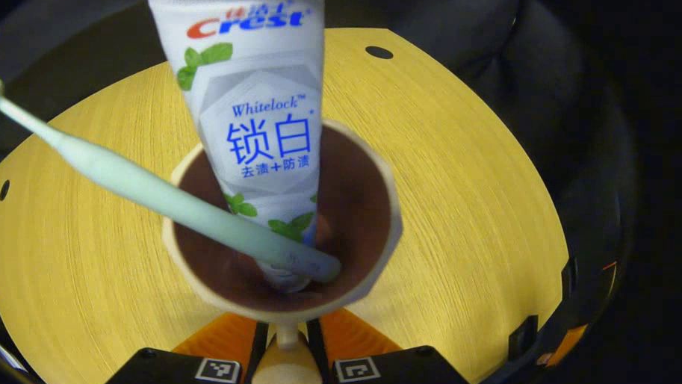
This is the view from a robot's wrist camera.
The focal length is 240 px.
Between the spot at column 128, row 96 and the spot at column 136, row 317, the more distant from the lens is the spot at column 128, row 96.
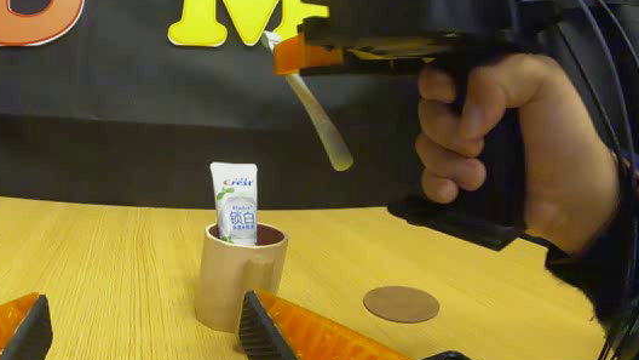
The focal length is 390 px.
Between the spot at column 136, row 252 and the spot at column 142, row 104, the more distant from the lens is the spot at column 142, row 104.
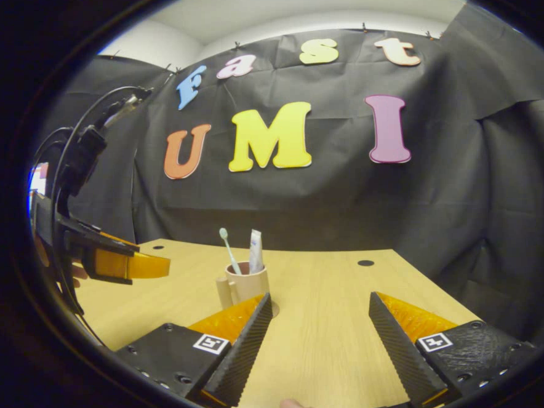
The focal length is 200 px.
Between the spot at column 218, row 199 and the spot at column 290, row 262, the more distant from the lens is the spot at column 218, row 199.
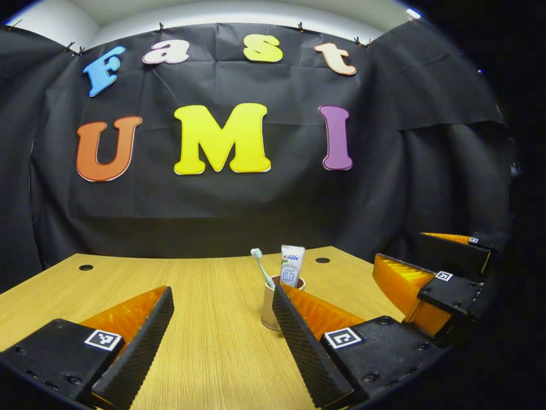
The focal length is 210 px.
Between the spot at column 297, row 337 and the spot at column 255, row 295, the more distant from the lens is the spot at column 255, row 295.
